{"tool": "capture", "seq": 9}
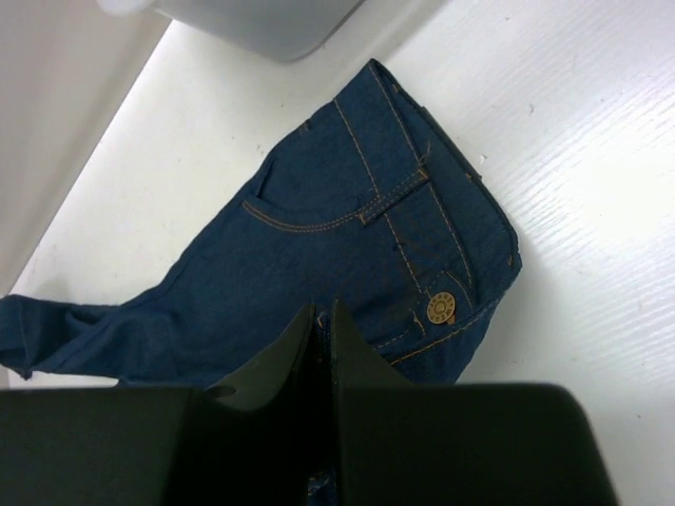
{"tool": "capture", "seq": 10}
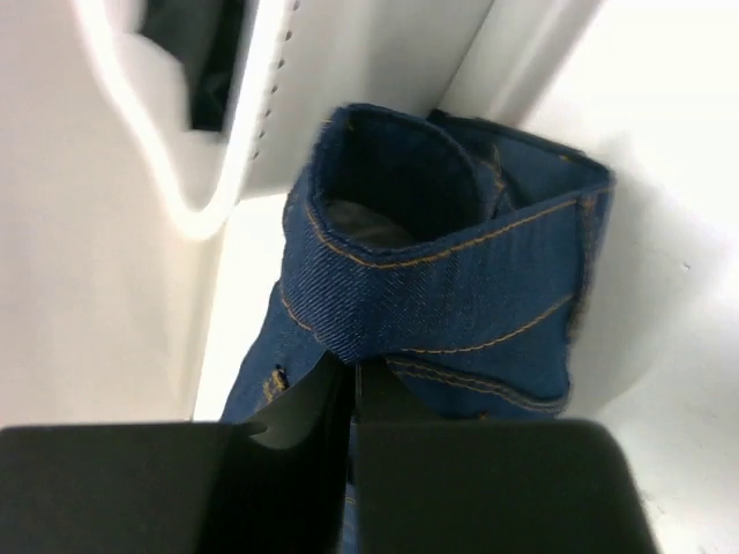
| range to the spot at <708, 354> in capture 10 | 20 cm |
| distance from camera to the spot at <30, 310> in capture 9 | 55 cm |
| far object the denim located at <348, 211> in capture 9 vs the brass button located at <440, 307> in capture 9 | the denim |
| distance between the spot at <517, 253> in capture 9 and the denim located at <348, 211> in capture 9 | 13 cm |
